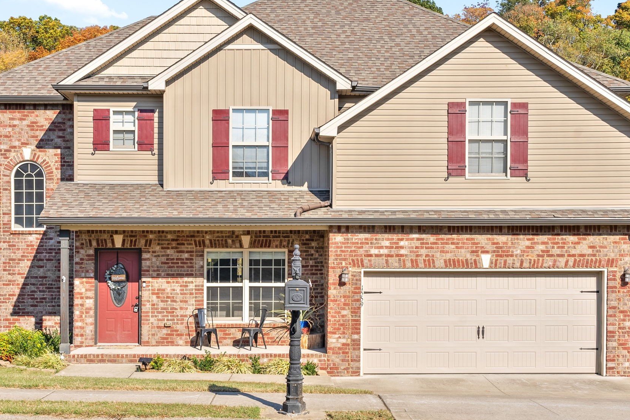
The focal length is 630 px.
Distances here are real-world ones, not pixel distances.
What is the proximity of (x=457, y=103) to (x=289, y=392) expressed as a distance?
7.36 m

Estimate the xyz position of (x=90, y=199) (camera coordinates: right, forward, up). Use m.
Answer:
(-5.05, 14.16, 0.24)

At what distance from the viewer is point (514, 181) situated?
13.9 metres

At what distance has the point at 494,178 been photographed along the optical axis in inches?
547

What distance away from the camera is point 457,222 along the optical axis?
1340 centimetres

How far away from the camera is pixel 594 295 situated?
13.9m

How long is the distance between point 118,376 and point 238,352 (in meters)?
2.59

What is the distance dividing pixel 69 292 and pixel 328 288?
6576 millimetres

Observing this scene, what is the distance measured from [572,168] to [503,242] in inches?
88.2

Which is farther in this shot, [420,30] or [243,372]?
[420,30]

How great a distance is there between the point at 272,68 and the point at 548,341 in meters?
8.73

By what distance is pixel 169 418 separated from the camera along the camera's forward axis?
9.29m

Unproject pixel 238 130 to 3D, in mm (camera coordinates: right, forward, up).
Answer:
(-1822, 15037, 1907)

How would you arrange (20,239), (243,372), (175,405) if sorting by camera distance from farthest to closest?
(20,239) → (243,372) → (175,405)

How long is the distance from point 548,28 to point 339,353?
115 ft

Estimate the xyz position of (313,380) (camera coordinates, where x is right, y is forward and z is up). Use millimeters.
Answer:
(-32, 12648, -3394)

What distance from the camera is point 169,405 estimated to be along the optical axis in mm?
9860

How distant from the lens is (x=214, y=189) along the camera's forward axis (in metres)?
14.9

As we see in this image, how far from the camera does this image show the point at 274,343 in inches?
574

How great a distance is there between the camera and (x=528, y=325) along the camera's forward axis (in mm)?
13944

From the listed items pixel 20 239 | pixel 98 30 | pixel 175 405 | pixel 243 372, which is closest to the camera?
pixel 175 405

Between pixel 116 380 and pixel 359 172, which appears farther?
pixel 359 172

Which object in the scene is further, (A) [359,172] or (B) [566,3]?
(B) [566,3]
